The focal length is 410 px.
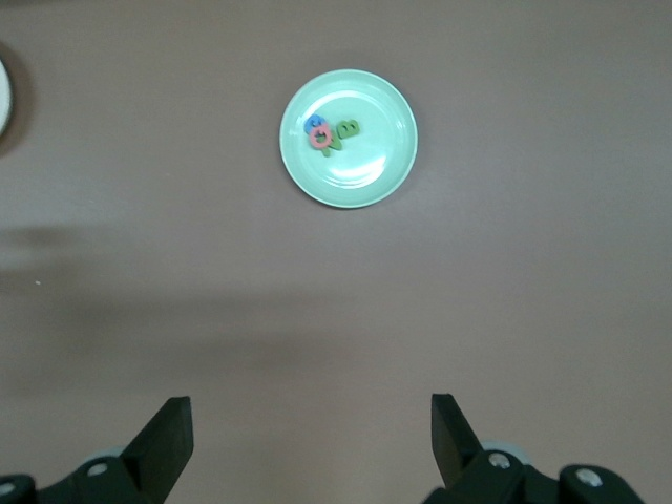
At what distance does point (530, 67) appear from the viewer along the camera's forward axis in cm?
60.3

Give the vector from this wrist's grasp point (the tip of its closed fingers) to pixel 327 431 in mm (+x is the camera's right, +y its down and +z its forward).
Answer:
(-7, 216, 466)

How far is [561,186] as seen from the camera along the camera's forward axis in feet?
2.004

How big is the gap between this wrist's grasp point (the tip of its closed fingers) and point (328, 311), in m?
0.458

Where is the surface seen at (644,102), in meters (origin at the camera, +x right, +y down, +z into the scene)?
(0.459, -0.227, 0.604)

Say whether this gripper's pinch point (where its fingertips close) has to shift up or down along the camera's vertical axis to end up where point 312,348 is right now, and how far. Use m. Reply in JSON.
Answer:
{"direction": "down", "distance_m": 0.085}

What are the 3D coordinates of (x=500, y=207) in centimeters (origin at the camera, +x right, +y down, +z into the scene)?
(24.5, -7.0, 61.3)

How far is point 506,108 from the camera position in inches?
23.86

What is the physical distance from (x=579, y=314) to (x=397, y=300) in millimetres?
281

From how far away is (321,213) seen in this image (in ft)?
2.017

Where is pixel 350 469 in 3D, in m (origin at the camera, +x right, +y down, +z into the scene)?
(0.018, 0.339, 0.633)

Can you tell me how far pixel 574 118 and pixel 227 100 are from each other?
0.523 m

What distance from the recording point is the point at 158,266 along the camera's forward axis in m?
0.620

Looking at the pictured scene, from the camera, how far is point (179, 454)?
0.449 feet

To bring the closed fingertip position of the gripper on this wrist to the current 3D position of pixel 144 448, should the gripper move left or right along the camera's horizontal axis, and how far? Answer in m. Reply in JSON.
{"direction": "left", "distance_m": 0.044}

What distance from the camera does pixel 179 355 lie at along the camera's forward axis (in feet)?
2.053

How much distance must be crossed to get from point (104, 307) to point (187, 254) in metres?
0.154

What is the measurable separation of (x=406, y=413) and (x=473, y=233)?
0.967 ft

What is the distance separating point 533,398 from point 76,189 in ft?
2.540

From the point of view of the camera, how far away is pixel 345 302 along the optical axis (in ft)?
2.036

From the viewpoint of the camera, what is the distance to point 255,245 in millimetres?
618

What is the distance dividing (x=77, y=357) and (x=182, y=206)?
28.9cm
